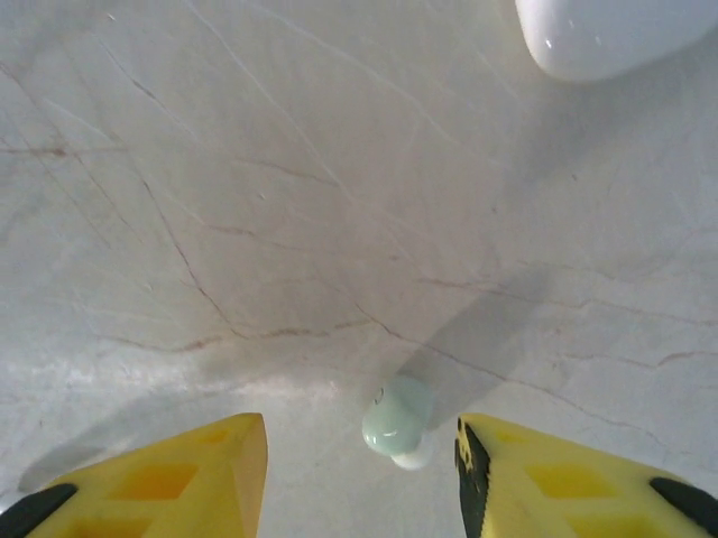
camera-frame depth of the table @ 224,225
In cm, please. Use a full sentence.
Seen from the camera, the table @ 224,225 lies at a depth of 10.5cm.
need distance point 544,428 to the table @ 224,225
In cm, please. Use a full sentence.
The segment joining point 544,428 and the table @ 224,225 has a length of 11.0cm.
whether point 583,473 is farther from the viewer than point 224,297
No
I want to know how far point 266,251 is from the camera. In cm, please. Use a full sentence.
From where the picture was taken, point 266,251 is about 10.8cm away.
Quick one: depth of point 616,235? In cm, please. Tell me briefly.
The estimated depth of point 616,235 from the camera is 12.0cm.
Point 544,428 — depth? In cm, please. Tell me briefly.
Point 544,428 appears at a camera distance of 13.4cm.
